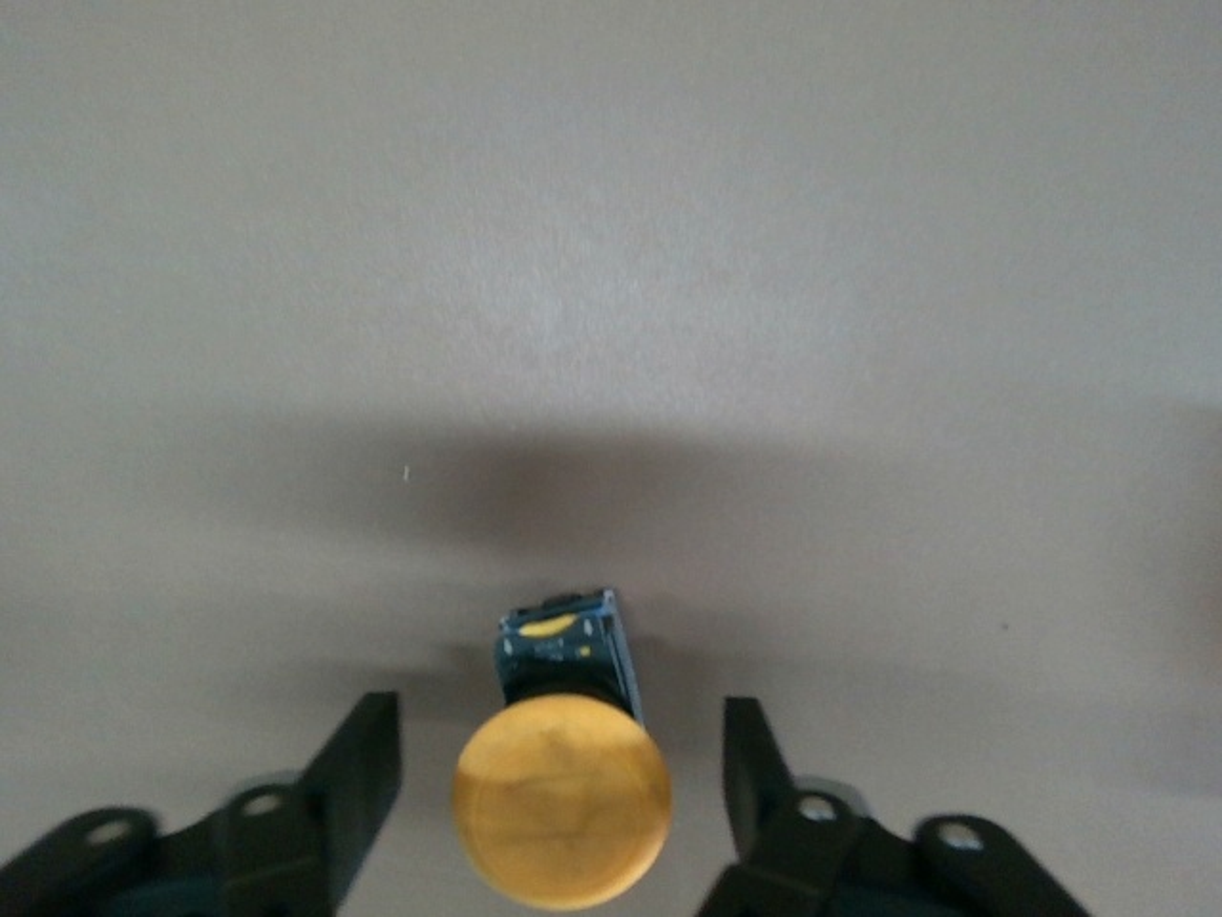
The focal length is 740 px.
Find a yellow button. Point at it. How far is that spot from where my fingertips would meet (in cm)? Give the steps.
Where the fingertips would meet: at (567, 730), depth ≈ 16.4 cm
Yellow button: at (562, 782), depth ≈ 12.9 cm
Forward = object depth - fingertip depth = 12.9 - 16.4 = -3.5 cm
Right of the fingertips ≈ 0.1 cm
Down from the fingertips ≈ -0.4 cm
Straight-line distance = √(forward² + right² + down²) = √((-3.5)² + 0.1² + (-0.4)²) = 3.5 cm
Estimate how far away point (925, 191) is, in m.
0.197
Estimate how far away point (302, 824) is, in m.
0.105
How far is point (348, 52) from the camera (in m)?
0.189
